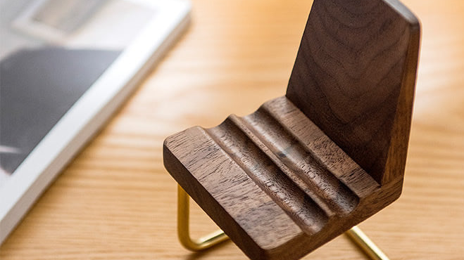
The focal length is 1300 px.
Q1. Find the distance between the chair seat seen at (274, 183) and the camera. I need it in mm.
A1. 488 millimeters.

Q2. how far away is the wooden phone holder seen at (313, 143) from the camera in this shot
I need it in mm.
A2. 502 millimeters.

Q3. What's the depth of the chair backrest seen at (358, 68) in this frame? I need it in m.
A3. 0.484 meters.

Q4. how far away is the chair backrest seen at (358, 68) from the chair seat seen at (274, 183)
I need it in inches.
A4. 2.1 inches.

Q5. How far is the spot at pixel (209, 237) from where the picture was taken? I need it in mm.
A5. 527 millimeters.

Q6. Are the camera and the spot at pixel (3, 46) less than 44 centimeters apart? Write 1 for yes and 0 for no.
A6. 0

